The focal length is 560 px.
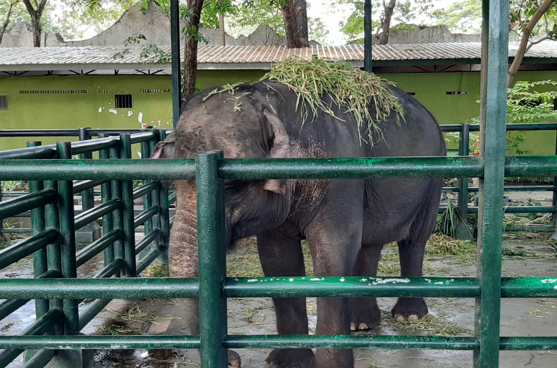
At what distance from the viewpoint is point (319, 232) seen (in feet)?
11.1

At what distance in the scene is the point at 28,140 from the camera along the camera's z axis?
15062 mm

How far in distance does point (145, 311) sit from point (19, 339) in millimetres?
2938

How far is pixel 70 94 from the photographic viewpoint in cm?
1633

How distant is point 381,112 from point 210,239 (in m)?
2.51

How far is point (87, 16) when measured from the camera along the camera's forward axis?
2653 cm

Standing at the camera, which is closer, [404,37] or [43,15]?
[404,37]

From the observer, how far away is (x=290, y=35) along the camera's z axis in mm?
14742

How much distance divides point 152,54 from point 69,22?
83.6 ft

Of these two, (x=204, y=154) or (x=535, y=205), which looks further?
(x=535, y=205)

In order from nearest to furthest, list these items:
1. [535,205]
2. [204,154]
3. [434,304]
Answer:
[204,154] → [434,304] → [535,205]

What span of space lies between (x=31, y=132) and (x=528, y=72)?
13131 mm

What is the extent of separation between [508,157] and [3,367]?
2608mm

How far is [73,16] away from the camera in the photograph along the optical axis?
87.1 feet

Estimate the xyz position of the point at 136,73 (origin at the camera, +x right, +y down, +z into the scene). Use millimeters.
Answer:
(-4040, -3161, 15852)

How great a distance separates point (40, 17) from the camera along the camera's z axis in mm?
20609

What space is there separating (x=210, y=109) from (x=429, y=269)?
382 centimetres

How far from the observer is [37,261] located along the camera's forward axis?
3.33 meters

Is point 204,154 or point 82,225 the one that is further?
point 82,225

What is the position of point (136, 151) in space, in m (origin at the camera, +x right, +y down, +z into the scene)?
(-3.98, -0.91, 15.51)

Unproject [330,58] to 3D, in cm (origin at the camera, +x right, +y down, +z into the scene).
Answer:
(39, -93, 411)

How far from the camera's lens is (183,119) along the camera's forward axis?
312cm

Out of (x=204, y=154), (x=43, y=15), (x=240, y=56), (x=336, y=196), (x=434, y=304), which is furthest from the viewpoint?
(x=43, y=15)
